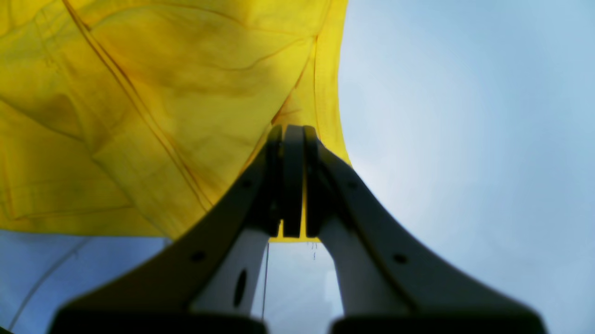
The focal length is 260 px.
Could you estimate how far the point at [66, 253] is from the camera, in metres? Estimated at 0.173 metres.
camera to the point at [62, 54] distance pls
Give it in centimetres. It's about 13.9 centimetres away.
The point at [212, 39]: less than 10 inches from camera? Yes.
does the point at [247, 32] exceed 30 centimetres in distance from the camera No.
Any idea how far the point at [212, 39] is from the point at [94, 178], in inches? About 4.5 inches.
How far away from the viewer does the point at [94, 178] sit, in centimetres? Close to 15.9 centimetres.
